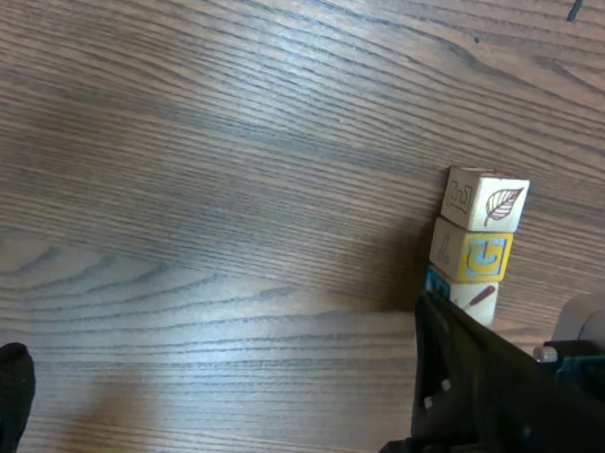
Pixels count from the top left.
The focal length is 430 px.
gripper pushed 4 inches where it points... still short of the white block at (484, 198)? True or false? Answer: true
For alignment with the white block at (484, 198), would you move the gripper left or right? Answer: right
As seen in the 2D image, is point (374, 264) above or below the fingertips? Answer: above
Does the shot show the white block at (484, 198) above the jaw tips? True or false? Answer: true
